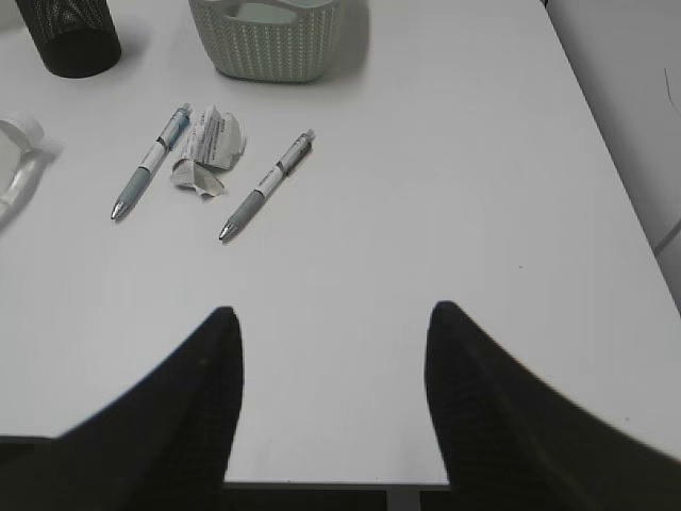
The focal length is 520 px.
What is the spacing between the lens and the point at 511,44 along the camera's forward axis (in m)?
0.606

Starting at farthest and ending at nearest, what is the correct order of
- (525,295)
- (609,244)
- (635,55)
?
(635,55), (609,244), (525,295)

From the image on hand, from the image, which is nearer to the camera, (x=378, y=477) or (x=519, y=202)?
(x=378, y=477)

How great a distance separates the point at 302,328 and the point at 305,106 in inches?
9.70

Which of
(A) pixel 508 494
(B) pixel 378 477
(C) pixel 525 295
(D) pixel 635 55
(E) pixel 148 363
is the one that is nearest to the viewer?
(A) pixel 508 494

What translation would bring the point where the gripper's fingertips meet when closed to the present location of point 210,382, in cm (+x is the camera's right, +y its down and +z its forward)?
(-2.2, 0.1, -2.8)

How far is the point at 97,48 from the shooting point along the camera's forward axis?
0.526 meters

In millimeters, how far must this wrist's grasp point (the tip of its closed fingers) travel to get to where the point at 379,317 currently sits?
265

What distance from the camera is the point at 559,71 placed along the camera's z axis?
57.6 centimetres

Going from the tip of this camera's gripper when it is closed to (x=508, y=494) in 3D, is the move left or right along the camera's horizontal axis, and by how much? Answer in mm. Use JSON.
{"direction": "right", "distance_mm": 24}

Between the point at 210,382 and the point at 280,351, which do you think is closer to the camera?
the point at 210,382

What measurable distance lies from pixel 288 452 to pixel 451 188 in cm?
25.9

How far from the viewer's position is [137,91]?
52.5 cm

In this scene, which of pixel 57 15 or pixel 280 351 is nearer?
pixel 280 351

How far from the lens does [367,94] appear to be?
21.24 inches

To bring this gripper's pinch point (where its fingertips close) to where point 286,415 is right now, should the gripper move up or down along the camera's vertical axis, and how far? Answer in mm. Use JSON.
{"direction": "down", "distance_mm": 90}

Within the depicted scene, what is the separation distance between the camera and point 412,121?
51.7 centimetres

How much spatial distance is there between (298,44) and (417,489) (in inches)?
15.34

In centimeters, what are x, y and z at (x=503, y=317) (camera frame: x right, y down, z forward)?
(11.9, 6.0, 38.7)

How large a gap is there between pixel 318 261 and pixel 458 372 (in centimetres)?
31.6

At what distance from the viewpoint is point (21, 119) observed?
434 mm

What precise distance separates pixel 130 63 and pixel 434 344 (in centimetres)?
54.2

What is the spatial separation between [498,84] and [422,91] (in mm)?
83

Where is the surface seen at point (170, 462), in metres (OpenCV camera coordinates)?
(-0.024, 0.031, 0.073)

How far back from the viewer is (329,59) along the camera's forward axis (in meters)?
0.534

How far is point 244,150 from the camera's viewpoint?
1.581ft

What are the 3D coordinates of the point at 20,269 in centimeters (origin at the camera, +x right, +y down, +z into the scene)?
(-24.1, 2.5, 39.5)
